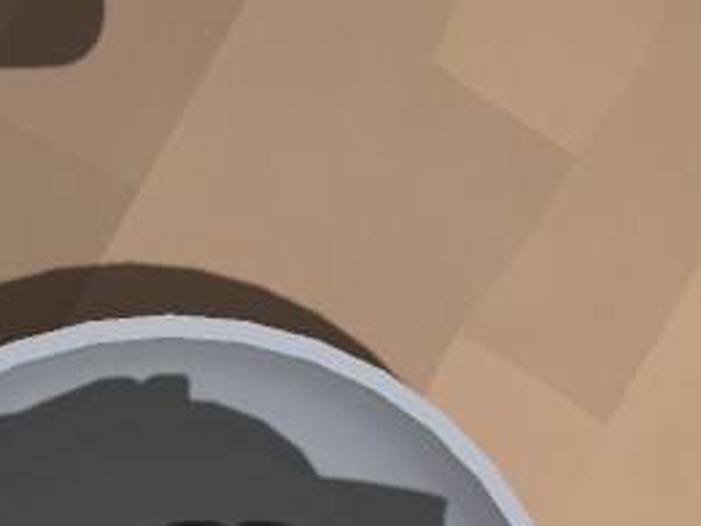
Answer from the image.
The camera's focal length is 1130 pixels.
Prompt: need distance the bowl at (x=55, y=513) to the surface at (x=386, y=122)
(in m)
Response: The straight-line distance between the bowl at (x=55, y=513) and the surface at (x=386, y=122) is 0.085 m.

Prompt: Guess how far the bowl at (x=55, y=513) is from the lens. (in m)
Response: The estimated depth of the bowl at (x=55, y=513) from the camera is 0.177 m.

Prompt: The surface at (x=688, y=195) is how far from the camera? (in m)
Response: The scene depth at the surface at (x=688, y=195) is 0.208 m.

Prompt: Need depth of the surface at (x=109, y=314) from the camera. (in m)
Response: The depth of the surface at (x=109, y=314) is 0.185 m.

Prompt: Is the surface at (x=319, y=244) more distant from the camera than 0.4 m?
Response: no

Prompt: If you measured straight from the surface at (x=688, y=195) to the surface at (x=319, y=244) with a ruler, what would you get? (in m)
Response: As the crow flies, the surface at (x=688, y=195) to the surface at (x=319, y=244) is 0.070 m.

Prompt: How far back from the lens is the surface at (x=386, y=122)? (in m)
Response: From the viewpoint of this photo, the surface at (x=386, y=122) is 0.196 m away.

